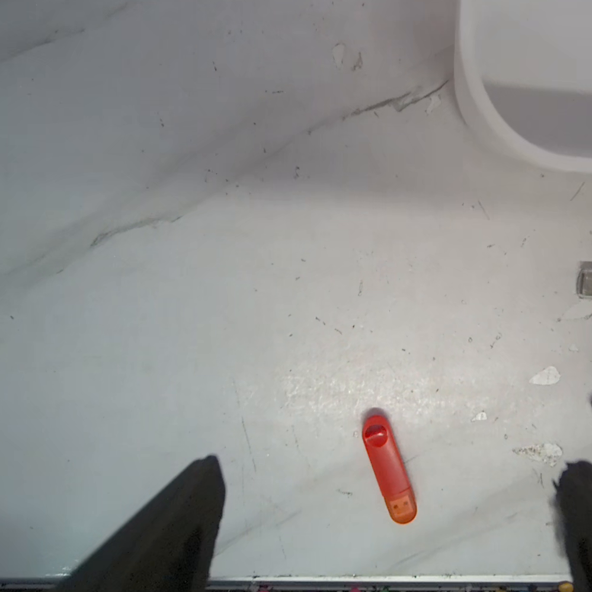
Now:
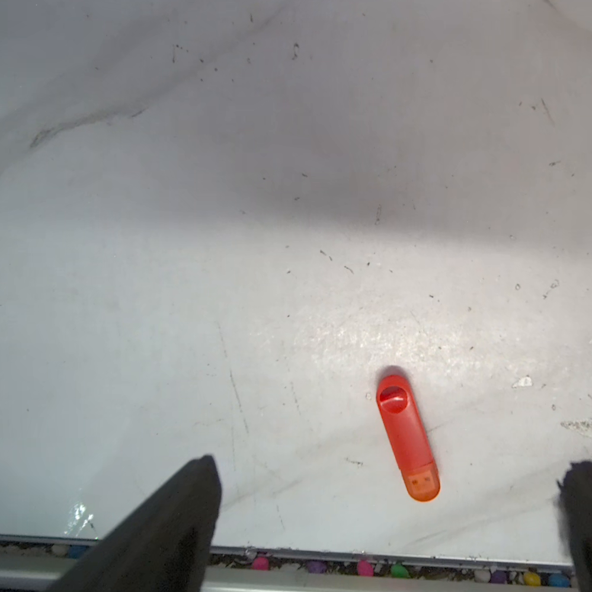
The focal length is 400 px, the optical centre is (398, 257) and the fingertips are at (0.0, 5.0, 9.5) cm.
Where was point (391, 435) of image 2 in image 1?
[375, 467]
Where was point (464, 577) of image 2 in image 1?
out of view
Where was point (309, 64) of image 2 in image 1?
[307, 180]
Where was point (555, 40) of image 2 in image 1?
[484, 160]
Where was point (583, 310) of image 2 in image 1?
[522, 355]
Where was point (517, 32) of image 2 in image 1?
[456, 156]
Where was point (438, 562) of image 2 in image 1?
[419, 585]
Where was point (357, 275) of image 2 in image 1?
[345, 335]
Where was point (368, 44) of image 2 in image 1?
[350, 166]
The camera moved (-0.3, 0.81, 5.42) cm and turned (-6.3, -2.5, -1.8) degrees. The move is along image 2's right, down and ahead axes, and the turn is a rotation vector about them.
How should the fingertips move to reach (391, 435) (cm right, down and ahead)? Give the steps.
Same point in image 1: (375, 467)
Lens distortion: small, but non-square pixels can throw off triangulation
Depth by eye ≈ 19.1 cm
Right of the camera ≈ -0.3 cm
Down from the camera ≈ 8.0 cm
From the fingertips = (right, down, depth) - fingertips = (-0.3, 8.0, 19.1) - (0.0, 5.0, 9.5) = (-0.3, 3.0, 9.6) cm
Between the fingers? no
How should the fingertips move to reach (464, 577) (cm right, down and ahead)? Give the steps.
Same point in image 1: out of view, so can't triangulate
Depth by eye ≈ 22.5 cm
Right of the camera ≈ 3.8 cm
Down from the camera ≈ 16.9 cm
From the fingertips = (right, down, depth) - fingertips = (3.8, 16.9, 22.5) - (0.0, 5.0, 9.5) = (3.8, 11.9, 13.0) cm
Between the fingers? no
